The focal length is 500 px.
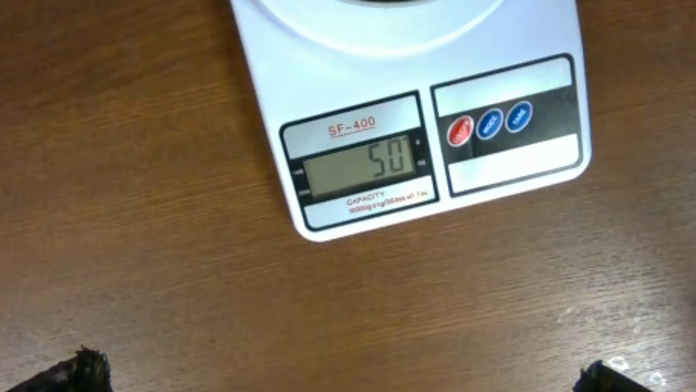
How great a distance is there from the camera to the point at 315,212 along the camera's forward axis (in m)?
0.248

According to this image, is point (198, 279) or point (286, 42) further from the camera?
point (198, 279)

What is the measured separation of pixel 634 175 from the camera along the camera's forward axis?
265mm

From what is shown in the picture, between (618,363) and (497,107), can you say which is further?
(618,363)

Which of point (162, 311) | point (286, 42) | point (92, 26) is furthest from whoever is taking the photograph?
point (162, 311)

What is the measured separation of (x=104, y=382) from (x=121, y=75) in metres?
0.199

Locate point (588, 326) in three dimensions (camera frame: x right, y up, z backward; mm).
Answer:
(137, -74, -278)

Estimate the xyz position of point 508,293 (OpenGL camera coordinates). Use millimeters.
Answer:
(89, -54, -274)

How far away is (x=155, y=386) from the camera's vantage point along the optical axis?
28.0 cm

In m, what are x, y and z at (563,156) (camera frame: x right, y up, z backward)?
(0.107, 0.019, -0.246)

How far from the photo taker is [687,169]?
264 mm

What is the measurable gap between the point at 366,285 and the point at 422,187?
2.55 inches

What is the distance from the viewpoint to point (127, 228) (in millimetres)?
266

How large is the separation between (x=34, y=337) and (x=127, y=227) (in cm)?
8.5

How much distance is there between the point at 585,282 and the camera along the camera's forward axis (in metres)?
0.273

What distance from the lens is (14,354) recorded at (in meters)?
0.276

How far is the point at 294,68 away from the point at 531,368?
0.211m

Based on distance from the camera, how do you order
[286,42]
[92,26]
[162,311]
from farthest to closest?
[162,311]
[92,26]
[286,42]

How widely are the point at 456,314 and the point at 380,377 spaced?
0.057 m

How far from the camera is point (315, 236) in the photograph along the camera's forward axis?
25.1 cm

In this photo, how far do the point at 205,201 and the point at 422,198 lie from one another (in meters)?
0.114

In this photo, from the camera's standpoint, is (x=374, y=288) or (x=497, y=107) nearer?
(x=497, y=107)

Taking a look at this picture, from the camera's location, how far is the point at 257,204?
264mm
